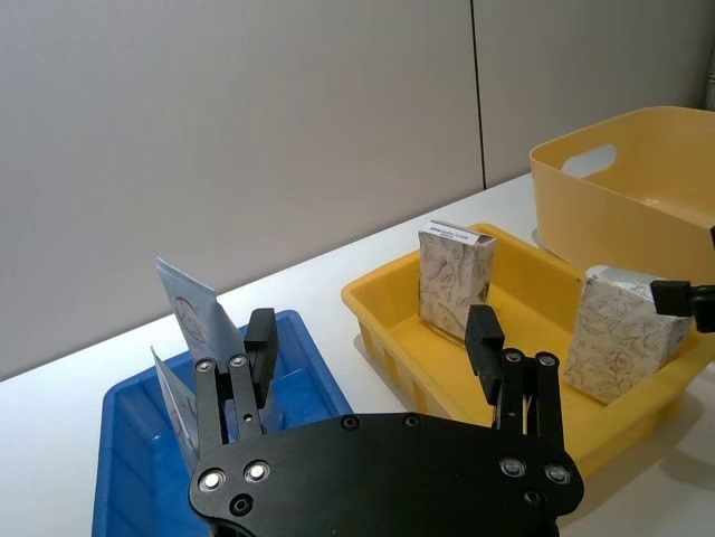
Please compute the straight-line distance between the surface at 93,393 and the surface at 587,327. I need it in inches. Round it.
Straight line: 19 in.
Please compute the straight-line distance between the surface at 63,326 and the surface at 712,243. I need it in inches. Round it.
Straight line: 25 in.
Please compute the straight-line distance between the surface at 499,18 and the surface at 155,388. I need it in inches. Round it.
Straight line: 24 in.
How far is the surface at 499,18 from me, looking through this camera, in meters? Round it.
0.59 m from the camera.
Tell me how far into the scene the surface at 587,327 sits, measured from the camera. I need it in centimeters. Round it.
Estimated at 33 cm.
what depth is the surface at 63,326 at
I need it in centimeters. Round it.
Somewhere near 50 cm.
